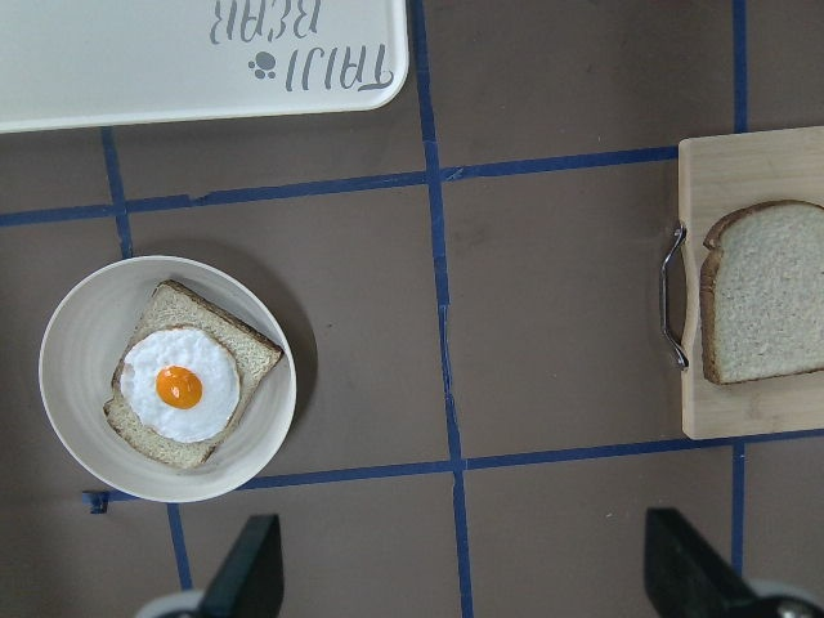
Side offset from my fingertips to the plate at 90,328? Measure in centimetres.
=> 26.9 centimetres left
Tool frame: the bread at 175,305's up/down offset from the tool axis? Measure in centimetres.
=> 2.7 centimetres up
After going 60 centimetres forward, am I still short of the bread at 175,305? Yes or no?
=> no
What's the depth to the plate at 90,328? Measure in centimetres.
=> approx. 47.2 centimetres
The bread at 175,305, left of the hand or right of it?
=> left
